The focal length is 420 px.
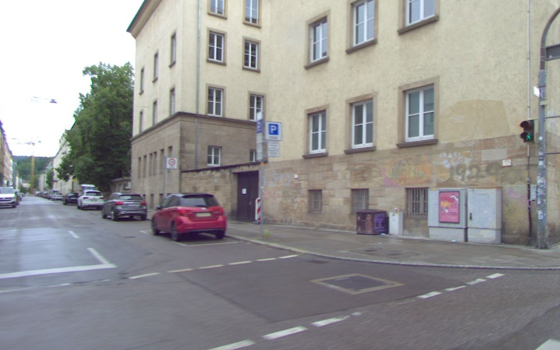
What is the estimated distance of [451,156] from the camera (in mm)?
12709

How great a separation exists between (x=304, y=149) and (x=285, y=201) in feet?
8.24

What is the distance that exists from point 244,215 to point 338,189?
7362 millimetres

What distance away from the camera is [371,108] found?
54.5ft

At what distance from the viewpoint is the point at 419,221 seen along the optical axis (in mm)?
13484

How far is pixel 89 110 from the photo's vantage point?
155 ft

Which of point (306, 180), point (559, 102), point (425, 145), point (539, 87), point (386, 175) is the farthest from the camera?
point (306, 180)

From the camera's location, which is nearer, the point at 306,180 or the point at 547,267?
the point at 547,267

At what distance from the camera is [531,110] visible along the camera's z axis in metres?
11.0

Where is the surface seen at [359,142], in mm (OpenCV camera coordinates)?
(3034, -1194, 16177)

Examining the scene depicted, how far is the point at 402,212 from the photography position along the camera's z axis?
45.3 ft

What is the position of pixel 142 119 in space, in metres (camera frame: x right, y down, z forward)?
(-12.74, -4.89, 38.69)

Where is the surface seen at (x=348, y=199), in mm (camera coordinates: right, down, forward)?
(2604, 911, 15978)

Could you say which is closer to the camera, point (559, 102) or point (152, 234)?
point (559, 102)

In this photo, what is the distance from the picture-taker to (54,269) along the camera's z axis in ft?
26.3

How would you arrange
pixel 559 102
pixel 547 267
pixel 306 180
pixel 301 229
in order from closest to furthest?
pixel 547 267, pixel 559 102, pixel 301 229, pixel 306 180

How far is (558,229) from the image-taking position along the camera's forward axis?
35.9 feet

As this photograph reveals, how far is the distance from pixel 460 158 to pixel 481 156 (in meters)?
0.61

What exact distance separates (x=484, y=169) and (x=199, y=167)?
20.3m

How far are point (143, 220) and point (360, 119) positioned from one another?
1248 cm

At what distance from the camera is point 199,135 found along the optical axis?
28.9 meters

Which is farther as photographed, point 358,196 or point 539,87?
point 358,196

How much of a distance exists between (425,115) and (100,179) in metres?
42.7
